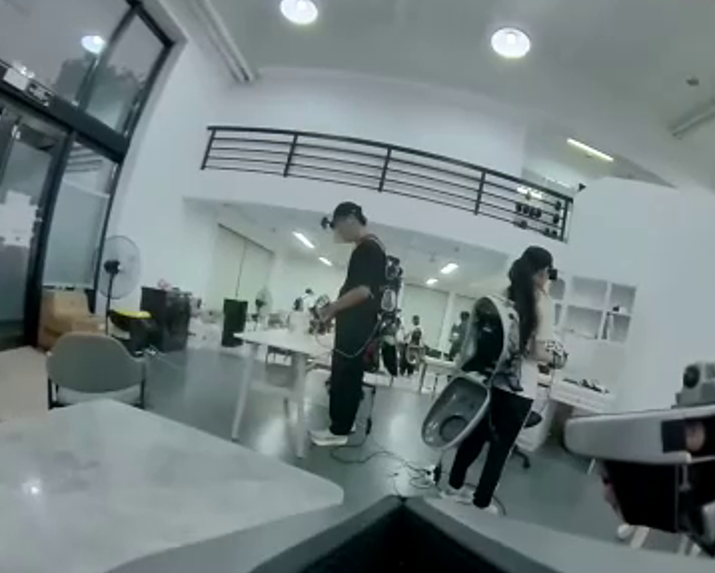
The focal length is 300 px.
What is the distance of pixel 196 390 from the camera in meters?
2.87

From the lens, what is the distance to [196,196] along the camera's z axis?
4.88 m

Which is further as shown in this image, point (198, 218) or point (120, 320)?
point (198, 218)

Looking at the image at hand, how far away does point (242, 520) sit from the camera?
340 mm

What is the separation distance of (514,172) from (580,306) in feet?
9.30

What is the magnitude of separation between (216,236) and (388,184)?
355.0cm

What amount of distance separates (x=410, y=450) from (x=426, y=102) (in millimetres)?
5178

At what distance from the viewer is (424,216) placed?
14.458 ft

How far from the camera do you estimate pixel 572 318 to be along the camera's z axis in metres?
2.69

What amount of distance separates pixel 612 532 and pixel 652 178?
597.9cm

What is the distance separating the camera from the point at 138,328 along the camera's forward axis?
3.36 meters

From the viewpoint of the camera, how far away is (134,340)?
10.884 ft

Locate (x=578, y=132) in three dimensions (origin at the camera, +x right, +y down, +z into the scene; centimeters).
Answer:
(350.5, -275.0, 413.8)

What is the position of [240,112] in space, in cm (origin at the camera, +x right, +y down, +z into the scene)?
(-206.3, -309.0, 506.8)

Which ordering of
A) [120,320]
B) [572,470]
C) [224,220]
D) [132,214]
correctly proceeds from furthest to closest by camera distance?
1. [224,220]
2. [132,214]
3. [120,320]
4. [572,470]

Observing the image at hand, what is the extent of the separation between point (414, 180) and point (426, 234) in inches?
35.97

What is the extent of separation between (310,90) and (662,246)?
18.155 ft

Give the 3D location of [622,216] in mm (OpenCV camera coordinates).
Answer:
(3098, -1004, 2870)

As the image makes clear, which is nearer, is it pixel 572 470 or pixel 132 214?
pixel 572 470

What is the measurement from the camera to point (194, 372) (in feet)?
11.32

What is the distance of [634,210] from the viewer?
268.6 centimetres

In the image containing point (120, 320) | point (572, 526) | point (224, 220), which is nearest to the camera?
point (572, 526)

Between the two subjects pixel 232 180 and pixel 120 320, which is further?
pixel 232 180
